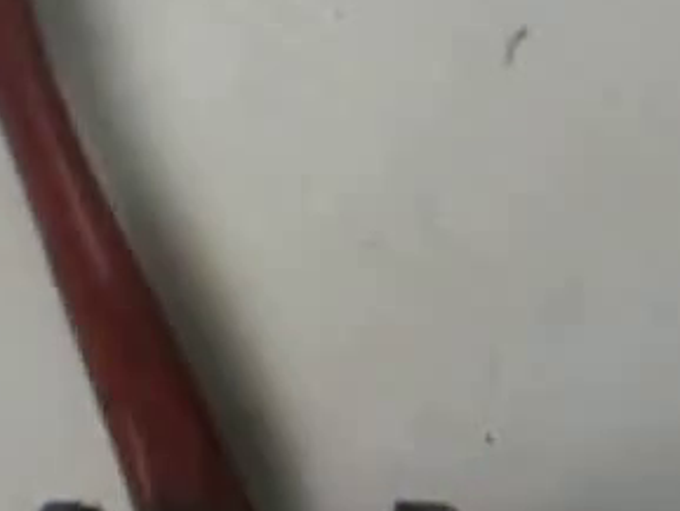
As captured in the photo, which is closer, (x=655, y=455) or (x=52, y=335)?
(x=52, y=335)

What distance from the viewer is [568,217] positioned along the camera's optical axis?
0.156 meters

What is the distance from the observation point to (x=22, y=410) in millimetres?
139

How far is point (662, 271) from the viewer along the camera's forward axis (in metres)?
0.162

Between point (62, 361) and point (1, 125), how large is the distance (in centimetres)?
3.1

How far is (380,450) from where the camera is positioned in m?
0.155

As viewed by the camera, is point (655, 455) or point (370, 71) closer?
point (370, 71)

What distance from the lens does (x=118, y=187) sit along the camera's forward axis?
0.447ft

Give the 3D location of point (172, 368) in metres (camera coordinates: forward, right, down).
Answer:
(0.136, -0.020, 0.013)

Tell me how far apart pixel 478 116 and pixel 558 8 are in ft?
0.055

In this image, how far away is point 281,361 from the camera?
5.82 inches

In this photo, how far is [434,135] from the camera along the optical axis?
0.147 m

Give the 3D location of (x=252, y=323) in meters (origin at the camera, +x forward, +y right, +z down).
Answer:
(0.145, -0.011, 0.009)

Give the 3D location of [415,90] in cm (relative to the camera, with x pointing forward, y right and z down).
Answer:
(14.5, 0.9, -2.0)

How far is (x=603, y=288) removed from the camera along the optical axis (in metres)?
0.160

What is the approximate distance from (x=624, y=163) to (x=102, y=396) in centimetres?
7.5

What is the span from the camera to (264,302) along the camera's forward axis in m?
0.145

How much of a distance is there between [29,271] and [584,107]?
7.4 cm

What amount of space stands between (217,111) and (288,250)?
0.064 ft

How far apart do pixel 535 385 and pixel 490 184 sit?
1.14 inches
